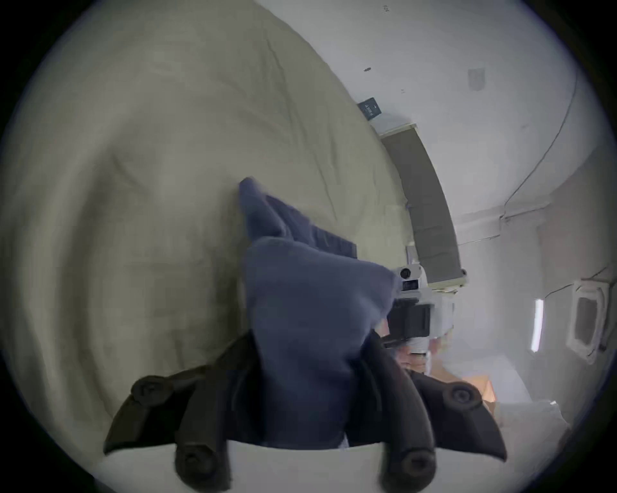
Along the camera's viewing axis, the surface at (411, 138) is 107.1 cm out.
Along the camera's viewing axis, the surface at (451, 134) is 113.1 cm out.
In this photo, of the surface at (376, 127) and the surface at (442, 161), the one closer to the camera is the surface at (376, 127).
distance from the surface at (397, 161) to the surface at (376, 127) is roughly 35.5 cm
From the viewpoint of this photo, the surface at (408, 141) is 108.0 cm away.
In camera coordinates, the surface at (425, 113) has a depth of 97.7 cm.
The z-distance from the camera to the surface at (397, 161) is 111.4 cm.
